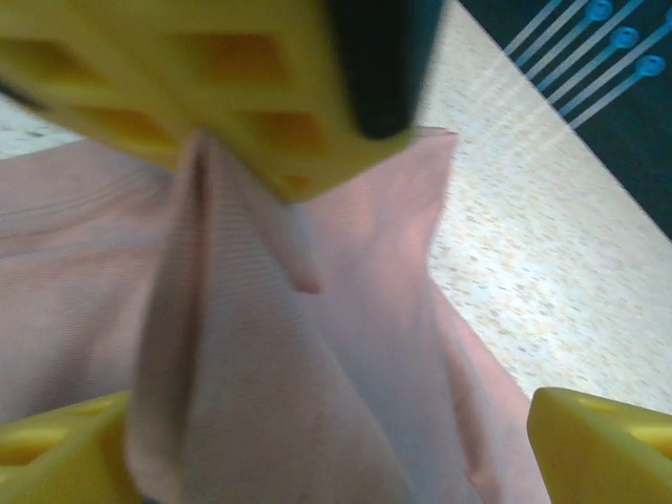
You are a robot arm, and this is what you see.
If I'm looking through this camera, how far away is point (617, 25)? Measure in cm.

Roughly 39 cm.

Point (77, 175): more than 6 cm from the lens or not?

Yes.

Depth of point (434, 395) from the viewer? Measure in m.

Roughly 0.17 m.

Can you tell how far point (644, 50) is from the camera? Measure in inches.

Roughly 15 in.

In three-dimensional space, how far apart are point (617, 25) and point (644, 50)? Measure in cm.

Roughly 3 cm.

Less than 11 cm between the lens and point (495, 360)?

No.

